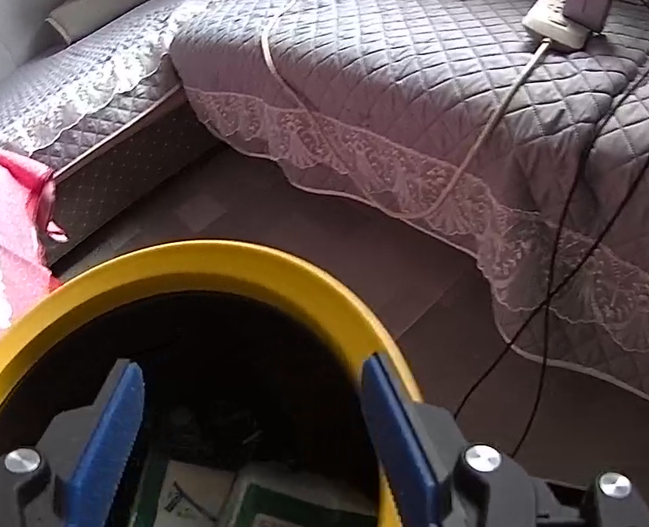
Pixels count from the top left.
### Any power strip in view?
yes

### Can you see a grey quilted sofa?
yes

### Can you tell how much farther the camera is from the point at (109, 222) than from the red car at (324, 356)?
no red car in this image

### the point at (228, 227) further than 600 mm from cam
yes

